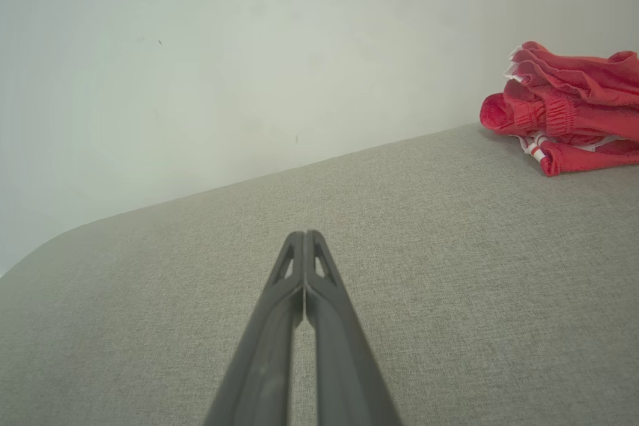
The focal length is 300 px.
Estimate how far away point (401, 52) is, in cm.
52.0
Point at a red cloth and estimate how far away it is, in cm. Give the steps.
Position in the image: (580, 100)
Edges: (586, 170), (597, 58)
Size in the image = √((597 - 586)² + (170 - 58)²) = 113 px
Real size ≈ 9.2 cm
Distance from the camera = focal length × real size / size in the image = 300 × 9.2 / 113 = 24.4 cm
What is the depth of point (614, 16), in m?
0.454
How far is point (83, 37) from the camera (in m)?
0.546
